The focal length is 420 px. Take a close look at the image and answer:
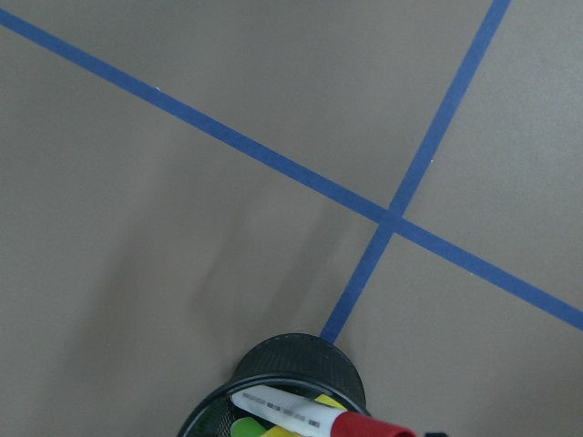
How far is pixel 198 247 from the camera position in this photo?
266 millimetres

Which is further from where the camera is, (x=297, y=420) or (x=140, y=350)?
(x=140, y=350)

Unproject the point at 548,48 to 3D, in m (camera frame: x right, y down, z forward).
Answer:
(0.158, -0.106, 0.258)

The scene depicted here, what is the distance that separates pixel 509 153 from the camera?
25.6 centimetres

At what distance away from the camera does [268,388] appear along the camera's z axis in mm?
187

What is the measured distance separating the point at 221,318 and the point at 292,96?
147 millimetres

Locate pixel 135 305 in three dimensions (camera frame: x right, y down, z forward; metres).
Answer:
(-0.098, 0.054, 0.267)

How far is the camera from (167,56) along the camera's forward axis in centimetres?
27.7

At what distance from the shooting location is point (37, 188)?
27.7cm

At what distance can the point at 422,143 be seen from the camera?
0.26 m

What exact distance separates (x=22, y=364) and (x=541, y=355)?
1.049 ft

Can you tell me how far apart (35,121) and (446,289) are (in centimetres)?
28.6

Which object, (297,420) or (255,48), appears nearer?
(297,420)

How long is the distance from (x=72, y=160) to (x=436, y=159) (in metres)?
0.23

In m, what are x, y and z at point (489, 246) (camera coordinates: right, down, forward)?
(0.118, 0.016, 0.253)

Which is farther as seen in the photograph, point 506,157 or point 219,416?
point 506,157

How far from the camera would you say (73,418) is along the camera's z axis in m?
0.27

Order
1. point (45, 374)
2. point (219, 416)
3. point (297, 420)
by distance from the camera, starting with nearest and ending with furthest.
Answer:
point (297, 420) → point (219, 416) → point (45, 374)

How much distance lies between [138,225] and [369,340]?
161 millimetres

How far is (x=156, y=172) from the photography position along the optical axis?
0.892 feet

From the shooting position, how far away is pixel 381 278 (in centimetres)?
25.6

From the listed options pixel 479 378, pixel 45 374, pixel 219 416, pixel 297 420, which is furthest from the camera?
pixel 45 374

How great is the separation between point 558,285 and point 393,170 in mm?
118
